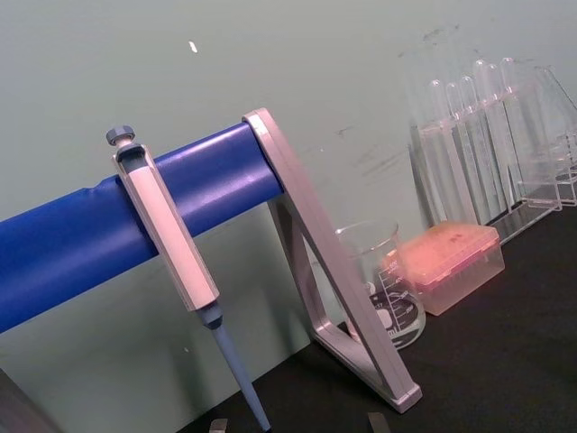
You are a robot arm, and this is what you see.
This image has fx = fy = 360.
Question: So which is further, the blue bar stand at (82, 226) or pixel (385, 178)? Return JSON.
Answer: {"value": "pixel (385, 178)"}

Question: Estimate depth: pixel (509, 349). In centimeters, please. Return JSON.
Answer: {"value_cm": 37.2}

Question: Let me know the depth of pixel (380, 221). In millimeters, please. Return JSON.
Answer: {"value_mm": 535}

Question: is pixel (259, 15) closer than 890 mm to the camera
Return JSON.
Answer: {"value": true}

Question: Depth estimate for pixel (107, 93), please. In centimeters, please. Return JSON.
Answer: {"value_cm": 39.7}

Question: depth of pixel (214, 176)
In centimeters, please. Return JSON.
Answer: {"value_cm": 27.0}

